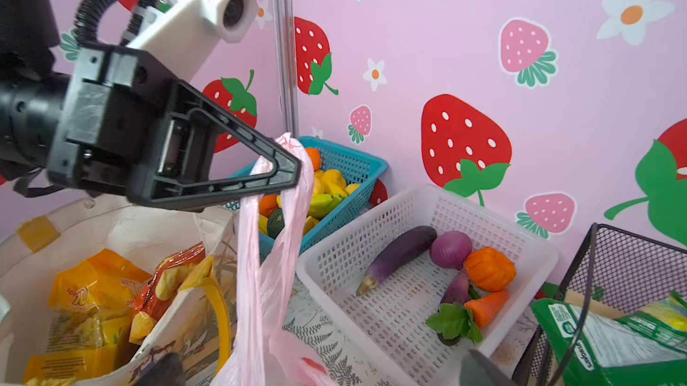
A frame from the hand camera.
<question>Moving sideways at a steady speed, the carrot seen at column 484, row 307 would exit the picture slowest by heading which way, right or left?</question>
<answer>left</answer>
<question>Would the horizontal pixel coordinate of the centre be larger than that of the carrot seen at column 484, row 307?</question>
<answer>no</answer>
